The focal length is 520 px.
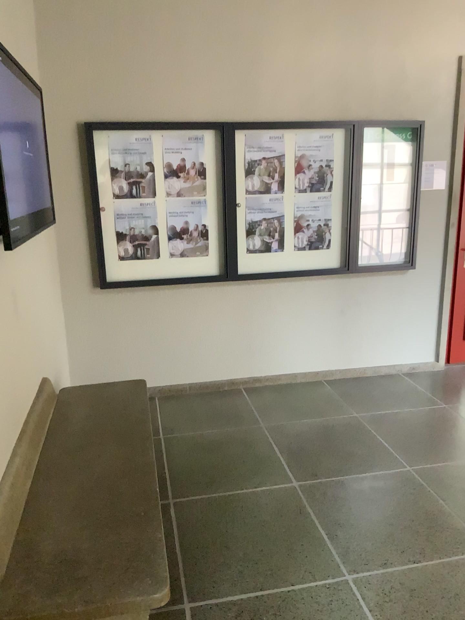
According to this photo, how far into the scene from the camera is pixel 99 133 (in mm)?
3482

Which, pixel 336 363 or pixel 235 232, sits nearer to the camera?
pixel 235 232

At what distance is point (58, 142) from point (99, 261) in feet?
2.74

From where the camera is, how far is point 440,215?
13.6 feet

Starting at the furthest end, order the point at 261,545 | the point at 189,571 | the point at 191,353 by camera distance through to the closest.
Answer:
the point at 191,353 > the point at 261,545 > the point at 189,571

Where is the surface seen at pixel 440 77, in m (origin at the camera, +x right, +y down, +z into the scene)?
(1.58, -1.70, 3.89)

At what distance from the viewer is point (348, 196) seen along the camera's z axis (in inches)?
153

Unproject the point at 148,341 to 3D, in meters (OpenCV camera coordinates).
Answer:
(-0.63, 0.29, 3.91)

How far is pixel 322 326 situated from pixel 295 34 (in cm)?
217

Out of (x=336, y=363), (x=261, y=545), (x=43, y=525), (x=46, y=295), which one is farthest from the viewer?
(x=336, y=363)

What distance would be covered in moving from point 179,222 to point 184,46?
3.88 feet

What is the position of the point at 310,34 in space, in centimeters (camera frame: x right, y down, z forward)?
(55, -189, 363)

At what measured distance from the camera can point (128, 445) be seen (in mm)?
2324

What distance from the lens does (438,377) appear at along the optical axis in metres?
4.18

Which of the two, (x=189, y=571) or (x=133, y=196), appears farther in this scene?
(x=133, y=196)

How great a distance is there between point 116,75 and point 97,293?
149 centimetres

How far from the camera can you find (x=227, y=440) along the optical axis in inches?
129

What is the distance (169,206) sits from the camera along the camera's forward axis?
3703mm

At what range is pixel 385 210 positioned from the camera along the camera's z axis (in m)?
4.04

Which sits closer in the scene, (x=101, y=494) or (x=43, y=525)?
(x=43, y=525)

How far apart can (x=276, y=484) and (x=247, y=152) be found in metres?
2.27

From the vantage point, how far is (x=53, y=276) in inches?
134

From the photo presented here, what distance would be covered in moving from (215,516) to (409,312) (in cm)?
254
